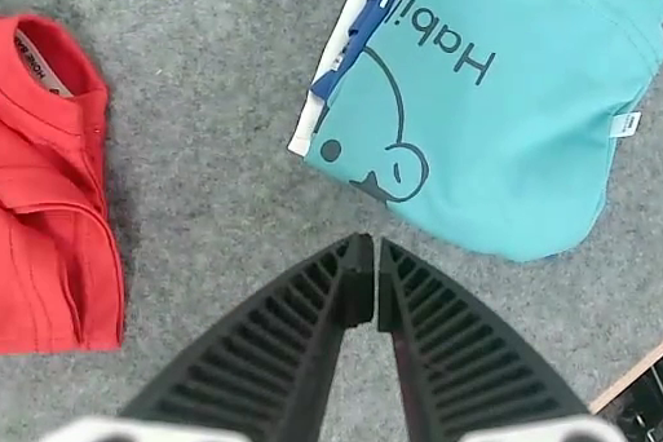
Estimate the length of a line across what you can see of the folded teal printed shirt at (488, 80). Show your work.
Real span ≈ 12.9 cm
Opposite edges: (374, 34), (608, 130)
Apparent span = √((608 - 374)² + (130 - 34)²) = 253 px
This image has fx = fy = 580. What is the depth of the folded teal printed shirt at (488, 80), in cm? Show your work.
Distance = focal length × real span / apparent span = 580 × 12.9 / 253 = 29.6 cm
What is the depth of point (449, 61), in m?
0.292
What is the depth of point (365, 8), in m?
0.305
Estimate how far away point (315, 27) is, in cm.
32.6
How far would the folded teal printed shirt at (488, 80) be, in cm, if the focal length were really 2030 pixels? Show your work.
Distance = focal length × real span / apparent span = 2030 × 12.9 / 253 = 103.5 cm
